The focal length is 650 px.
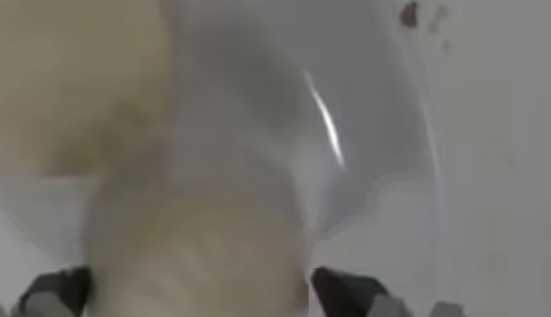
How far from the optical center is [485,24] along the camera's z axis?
0.969ft

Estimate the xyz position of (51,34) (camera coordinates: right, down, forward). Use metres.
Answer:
(-0.074, -0.041, 0.205)

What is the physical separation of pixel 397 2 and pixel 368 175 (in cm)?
7.4

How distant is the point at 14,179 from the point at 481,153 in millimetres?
196

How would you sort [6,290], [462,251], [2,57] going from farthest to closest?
[462,251]
[6,290]
[2,57]

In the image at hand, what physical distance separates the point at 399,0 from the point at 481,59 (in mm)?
46

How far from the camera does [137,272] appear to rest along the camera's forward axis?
0.741 feet

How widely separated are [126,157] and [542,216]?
0.622 ft

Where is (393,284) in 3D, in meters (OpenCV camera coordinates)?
(0.046, 0.051, 0.274)

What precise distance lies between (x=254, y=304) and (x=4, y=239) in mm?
92

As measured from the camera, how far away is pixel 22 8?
20.2cm

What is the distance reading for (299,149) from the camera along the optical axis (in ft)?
0.849

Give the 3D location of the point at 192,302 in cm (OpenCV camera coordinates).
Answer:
(-3.0, 5.0, 22.7)

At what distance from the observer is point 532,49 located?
0.304m

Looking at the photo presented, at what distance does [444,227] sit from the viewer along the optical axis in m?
0.280

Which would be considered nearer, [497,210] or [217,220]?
[217,220]

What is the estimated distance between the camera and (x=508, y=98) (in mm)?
300

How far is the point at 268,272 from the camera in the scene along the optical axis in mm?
236

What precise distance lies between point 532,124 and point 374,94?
0.282 ft

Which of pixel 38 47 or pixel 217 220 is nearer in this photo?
pixel 38 47

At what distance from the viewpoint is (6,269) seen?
223 millimetres

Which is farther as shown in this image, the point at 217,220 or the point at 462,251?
the point at 462,251

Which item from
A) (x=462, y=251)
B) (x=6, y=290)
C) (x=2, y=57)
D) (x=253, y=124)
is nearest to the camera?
(x=2, y=57)
